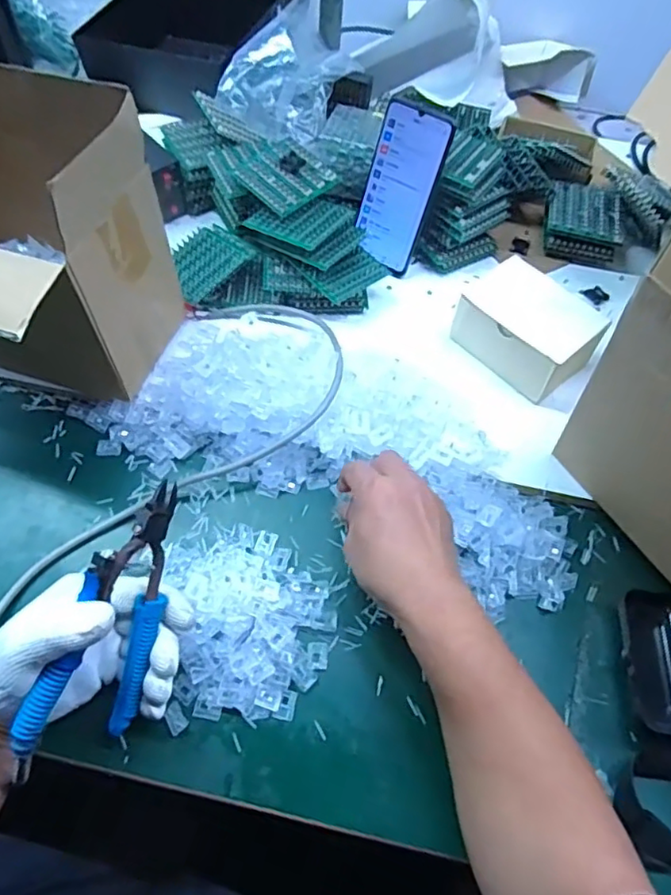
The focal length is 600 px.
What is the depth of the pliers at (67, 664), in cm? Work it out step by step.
Edges: (167, 480), (17, 784)
Physical span across the view ≈ 23.0 cm
Apparent span = √((167 - 17)² + (784 - 480)²) = 339 px
Distance = focal length × physical span / apparent span = 600 × 23.0 / 339 = 40.7 cm
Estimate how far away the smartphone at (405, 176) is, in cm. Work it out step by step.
Edges: (425, 107), (374, 258)
Physical span across the view ≈ 16.9 cm
Apparent span = √((425 - 374)² + (258 - 107)²) = 159 px
Distance = focal length × physical span / apparent span = 600 × 16.9 / 159 = 63.8 cm
